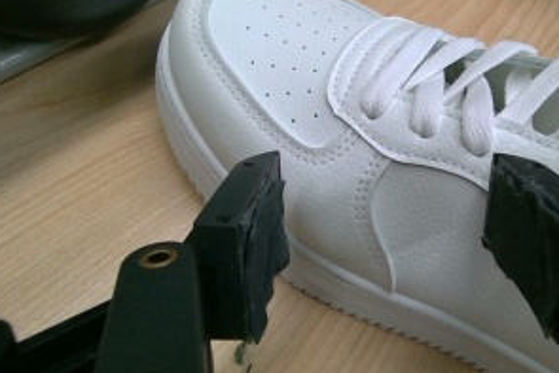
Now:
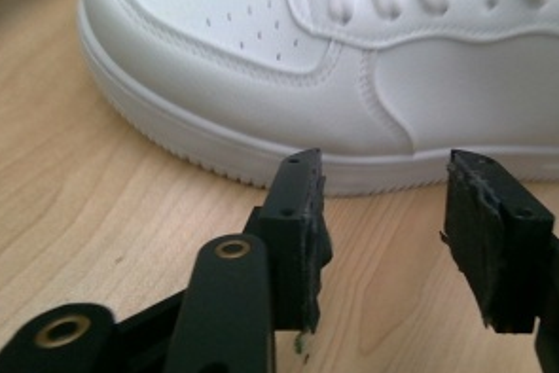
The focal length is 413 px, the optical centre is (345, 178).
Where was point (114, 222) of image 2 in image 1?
hidden
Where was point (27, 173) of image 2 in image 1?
hidden
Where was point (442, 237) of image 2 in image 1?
out of view
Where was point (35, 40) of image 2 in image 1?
hidden
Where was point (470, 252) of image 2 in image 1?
on the gripper
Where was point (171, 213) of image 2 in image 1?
hidden
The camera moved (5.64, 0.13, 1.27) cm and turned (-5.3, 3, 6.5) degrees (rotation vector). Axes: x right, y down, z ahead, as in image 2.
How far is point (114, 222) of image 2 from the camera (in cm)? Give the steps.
Match in image 1: hidden, so can't triangulate
Depth by eye ≈ 15.3 cm
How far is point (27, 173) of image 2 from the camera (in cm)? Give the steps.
Match in image 1: hidden, so can't triangulate
Depth by eye ≈ 15.2 cm
